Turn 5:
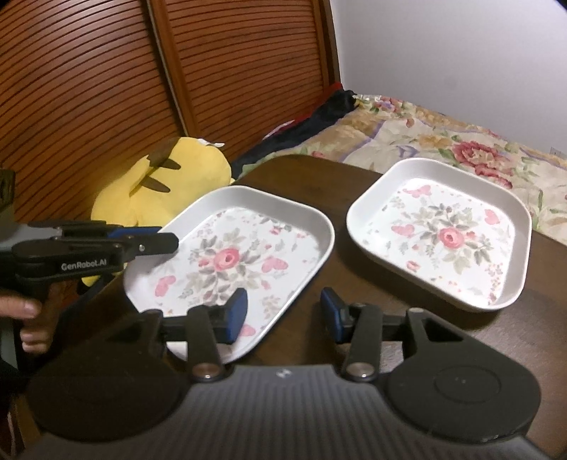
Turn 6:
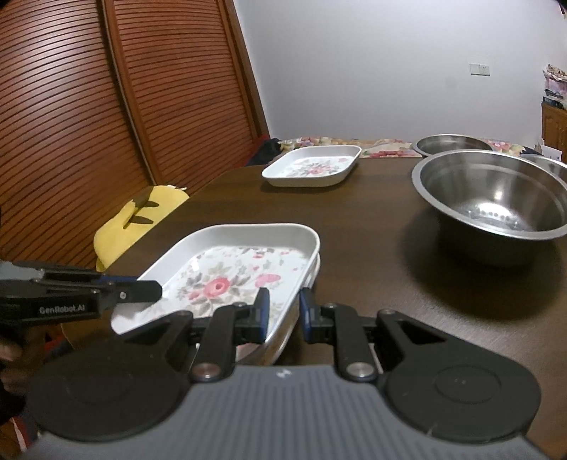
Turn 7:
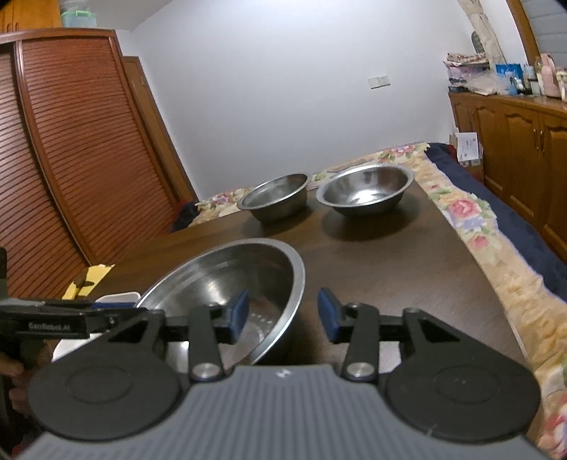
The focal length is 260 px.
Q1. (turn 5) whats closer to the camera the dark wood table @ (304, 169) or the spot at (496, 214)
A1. spot at (496, 214)

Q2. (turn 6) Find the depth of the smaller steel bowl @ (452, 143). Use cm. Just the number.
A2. 34

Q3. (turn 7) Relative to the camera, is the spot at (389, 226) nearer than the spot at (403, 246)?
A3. No.

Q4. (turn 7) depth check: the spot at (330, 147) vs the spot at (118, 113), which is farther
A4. spot at (330, 147)

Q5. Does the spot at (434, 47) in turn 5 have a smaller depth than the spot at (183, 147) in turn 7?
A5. Yes.

